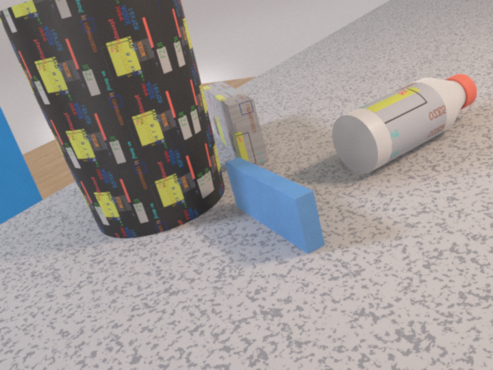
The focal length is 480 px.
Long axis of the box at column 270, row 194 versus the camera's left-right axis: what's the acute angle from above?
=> around 62°
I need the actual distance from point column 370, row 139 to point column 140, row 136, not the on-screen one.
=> around 166 millimetres
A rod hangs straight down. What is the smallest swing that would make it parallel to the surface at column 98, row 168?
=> around 3°
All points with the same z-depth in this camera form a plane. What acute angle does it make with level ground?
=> around 68°
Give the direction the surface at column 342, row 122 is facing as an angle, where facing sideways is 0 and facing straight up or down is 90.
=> around 0°
